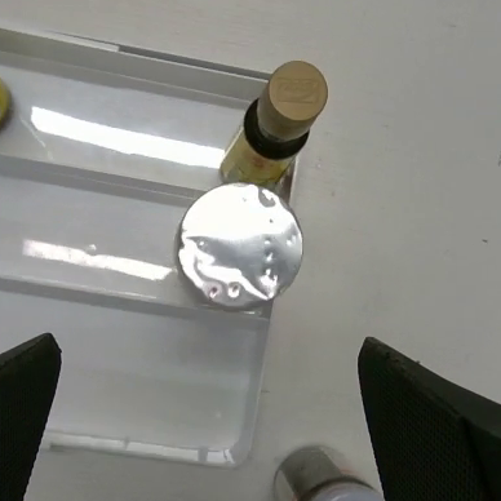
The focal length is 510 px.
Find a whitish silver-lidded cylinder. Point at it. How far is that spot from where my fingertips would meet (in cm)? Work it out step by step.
Where the fingertips would meet: at (207, 349), depth ~ 14.9 cm
Whitish silver-lidded cylinder: at (242, 236), depth ~ 22.4 cm
Forward = object depth - fingertip depth = 22.4 - 14.9 = 7.5 cm
Right of the fingertips ~ 1.2 cm
Down from the fingertips ~ -4.1 cm
Total distance = sqrt(forward**2 + right**2 + down**2) = sqrt(7.5**2 + 1.2**2 + (-4.1)**2) = 8.6 cm
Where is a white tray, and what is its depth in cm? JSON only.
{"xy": [17, 234], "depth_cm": 36.2}
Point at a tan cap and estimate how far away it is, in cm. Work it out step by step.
Pixel: (293, 98)
Edge pixels: (274, 136), (311, 65)
Apparent span = sqrt((311 - 274)**2 + (136 - 65)**2) = 80 px
Actual span ~ 3.5 cm
Depth = focal length * actual span / apparent span = 510 * 3.5 / 80 = 22.3 cm
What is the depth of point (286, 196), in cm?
36.1
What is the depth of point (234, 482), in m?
0.379
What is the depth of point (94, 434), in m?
0.367
